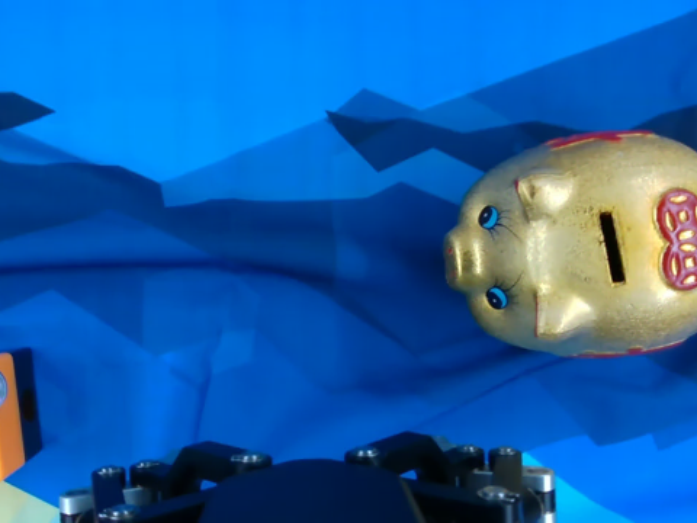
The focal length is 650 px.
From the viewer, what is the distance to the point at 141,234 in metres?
0.406

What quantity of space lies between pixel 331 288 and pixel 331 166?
0.080 m

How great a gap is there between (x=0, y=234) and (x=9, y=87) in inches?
3.87

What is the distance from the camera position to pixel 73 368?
0.424 metres

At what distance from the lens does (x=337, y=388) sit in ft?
1.373

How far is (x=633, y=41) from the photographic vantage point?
16.65 inches

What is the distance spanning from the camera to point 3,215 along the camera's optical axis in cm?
40.7

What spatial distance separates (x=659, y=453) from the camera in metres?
0.424

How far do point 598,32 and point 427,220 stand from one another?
0.156 metres

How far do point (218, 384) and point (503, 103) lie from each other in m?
0.253

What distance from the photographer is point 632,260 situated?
0.309 metres

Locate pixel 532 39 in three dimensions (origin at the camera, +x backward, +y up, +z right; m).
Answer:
(-0.418, 0.138, 0.114)

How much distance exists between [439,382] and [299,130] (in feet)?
0.611

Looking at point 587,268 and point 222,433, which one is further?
point 222,433

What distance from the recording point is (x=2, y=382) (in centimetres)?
36.1

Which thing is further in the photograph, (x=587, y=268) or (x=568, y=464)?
(x=568, y=464)

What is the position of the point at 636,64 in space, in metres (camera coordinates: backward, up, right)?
(-0.423, 0.123, 0.180)

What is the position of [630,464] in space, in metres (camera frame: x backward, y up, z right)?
(-0.422, -0.128, 0.177)

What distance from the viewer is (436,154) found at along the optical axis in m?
0.423

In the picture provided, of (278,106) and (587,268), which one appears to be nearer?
(587,268)

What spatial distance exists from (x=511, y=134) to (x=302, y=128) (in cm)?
13.2
